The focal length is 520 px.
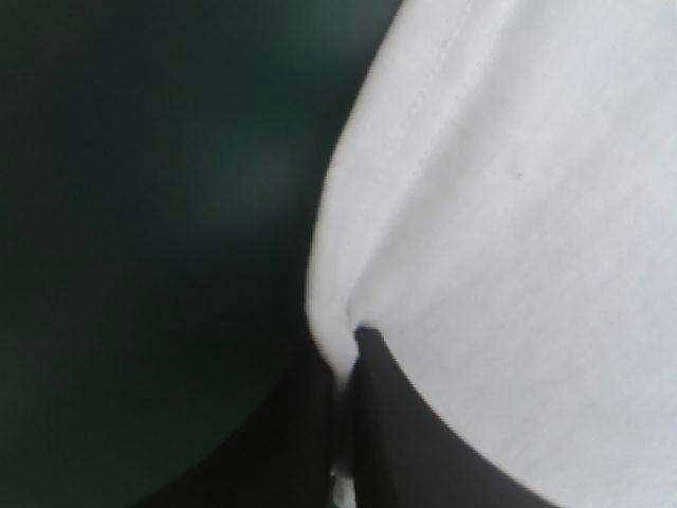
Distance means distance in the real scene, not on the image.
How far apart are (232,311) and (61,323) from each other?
3.8 centimetres

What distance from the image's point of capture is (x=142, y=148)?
10.5 cm

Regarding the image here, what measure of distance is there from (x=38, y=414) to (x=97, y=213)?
0.173 ft

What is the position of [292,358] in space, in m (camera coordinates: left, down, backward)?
(0.010, 0.029, -0.119)

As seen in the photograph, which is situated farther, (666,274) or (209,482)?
(666,274)

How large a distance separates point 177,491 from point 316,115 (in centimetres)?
6.9

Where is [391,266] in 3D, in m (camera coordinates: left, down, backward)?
(-0.012, 0.008, -0.119)

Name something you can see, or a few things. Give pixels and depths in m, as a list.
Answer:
- T-shirt (508, 212): 0.121 m

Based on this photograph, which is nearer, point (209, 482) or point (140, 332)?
point (209, 482)

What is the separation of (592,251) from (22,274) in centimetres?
13.0

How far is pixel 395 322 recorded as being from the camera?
0.123m

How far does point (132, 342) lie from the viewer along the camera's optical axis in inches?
4.65

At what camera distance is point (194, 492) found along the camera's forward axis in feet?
0.199

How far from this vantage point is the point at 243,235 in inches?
4.35

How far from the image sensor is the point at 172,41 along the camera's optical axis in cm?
9.9

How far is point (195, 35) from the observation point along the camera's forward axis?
0.098m

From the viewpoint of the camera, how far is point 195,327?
0.383 ft
